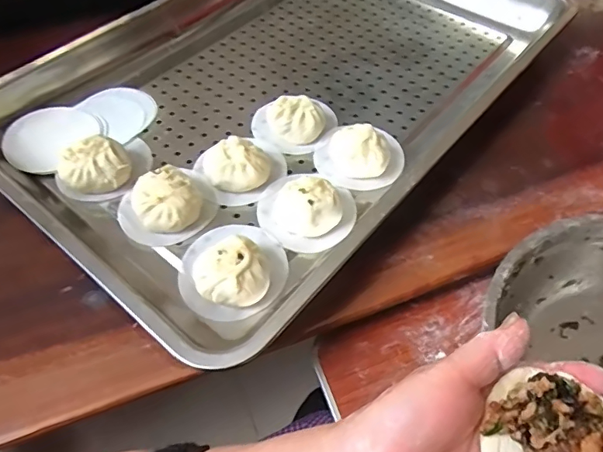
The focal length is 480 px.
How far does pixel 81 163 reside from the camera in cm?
43.4

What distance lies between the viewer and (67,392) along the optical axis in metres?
0.349

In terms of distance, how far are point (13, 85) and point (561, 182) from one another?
0.527 meters

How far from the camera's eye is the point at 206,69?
54.7 cm

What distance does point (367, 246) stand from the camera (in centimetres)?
40.9

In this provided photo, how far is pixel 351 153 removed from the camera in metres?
0.435

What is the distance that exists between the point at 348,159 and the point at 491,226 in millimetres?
142

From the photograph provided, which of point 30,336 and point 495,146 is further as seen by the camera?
point 495,146

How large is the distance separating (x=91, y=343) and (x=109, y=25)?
0.334 m

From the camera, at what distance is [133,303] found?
344mm

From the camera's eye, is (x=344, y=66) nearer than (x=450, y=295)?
No

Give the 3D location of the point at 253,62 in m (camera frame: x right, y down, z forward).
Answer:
(-0.055, -0.192, 0.562)

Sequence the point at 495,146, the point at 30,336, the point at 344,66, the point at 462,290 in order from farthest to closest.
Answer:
1. the point at 344,66
2. the point at 495,146
3. the point at 462,290
4. the point at 30,336

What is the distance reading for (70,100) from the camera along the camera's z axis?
49.9 cm

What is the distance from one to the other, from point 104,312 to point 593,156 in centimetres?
47.0

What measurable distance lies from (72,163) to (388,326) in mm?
308

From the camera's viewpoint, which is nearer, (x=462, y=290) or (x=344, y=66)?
(x=462, y=290)

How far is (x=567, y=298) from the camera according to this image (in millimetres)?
397

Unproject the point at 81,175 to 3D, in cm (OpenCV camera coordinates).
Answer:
(-18.7, -4.4, 42.4)

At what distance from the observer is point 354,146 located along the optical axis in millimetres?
432

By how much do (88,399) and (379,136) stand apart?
314 millimetres

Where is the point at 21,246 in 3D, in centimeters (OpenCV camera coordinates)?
(-23.8, 1.7, 43.0)

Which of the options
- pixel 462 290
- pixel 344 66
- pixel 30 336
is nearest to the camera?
pixel 30 336
